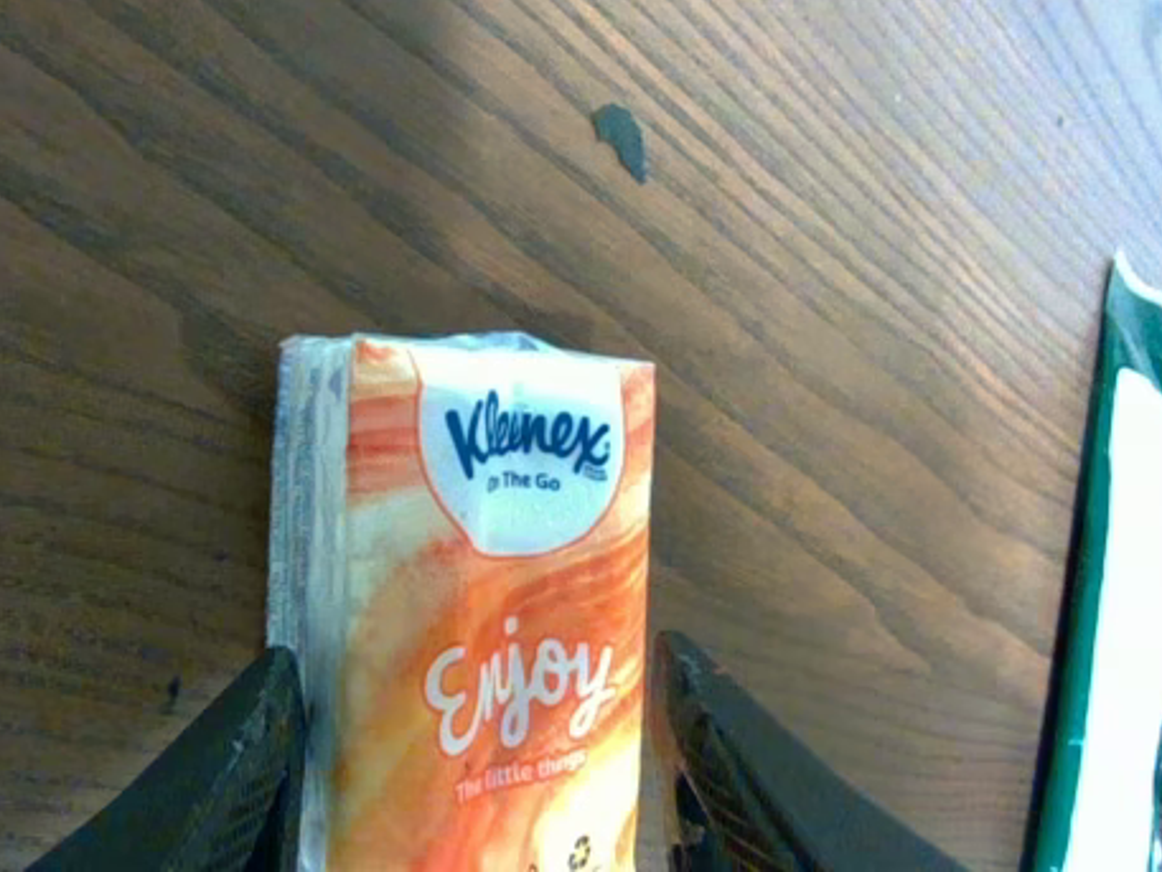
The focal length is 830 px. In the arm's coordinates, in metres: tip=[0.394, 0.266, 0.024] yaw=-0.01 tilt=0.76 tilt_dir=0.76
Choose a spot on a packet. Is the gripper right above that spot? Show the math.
Packet: at (464, 443)
Going straight down, the gripper lands at: (458, 713)
Gap right in the picture ≈ -0.007 m
Gap up in the picture ≈ 0.031 m
Picture right, in the arm's axes = (cos(yaw), sin(yaw)) = (cos(-0.01), sin(-0.01)) = (1.000, -0.010)
Picture up, in the arm's axes = (-sin(yaw), cos(yaw)) = (0.010, 1.000)
Move = gap right × picture right + gap up × picture up = -0.007 × (1.000, -0.010) + 0.031 × (0.010, 1.000) = (-0.007, 0.031) m
Target = tip + move = (0.394, 0.266) + (-0.007, 0.031) = (0.387, 0.297) m
Distance to move = √((-0.007)² + 0.031²) = 0.032 m
Lined up (within 0.02 m)? 0.032 ≥ 0.02, so no
